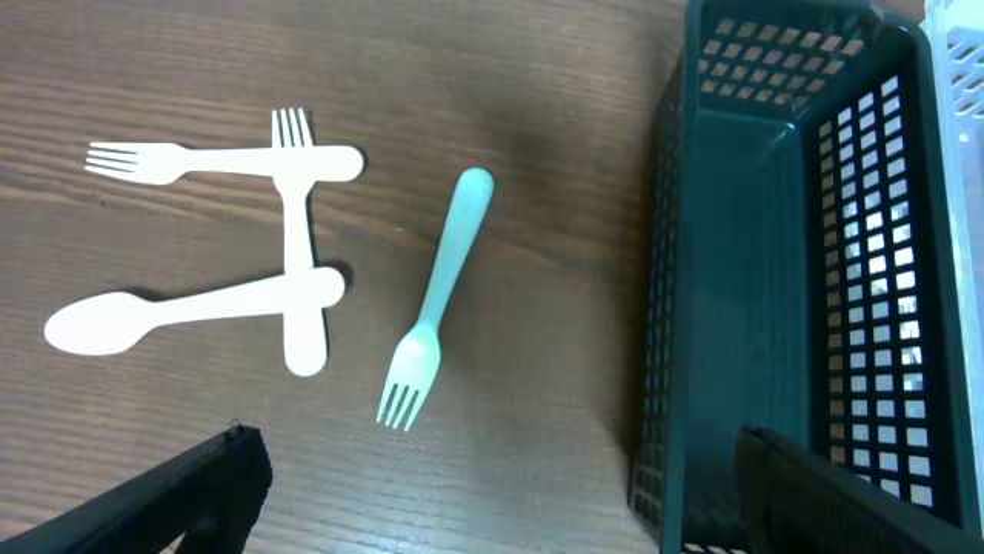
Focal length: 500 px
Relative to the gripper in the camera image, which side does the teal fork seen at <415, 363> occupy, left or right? left
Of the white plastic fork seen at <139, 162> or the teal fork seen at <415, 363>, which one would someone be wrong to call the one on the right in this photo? the white plastic fork
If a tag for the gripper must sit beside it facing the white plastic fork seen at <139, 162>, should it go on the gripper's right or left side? left
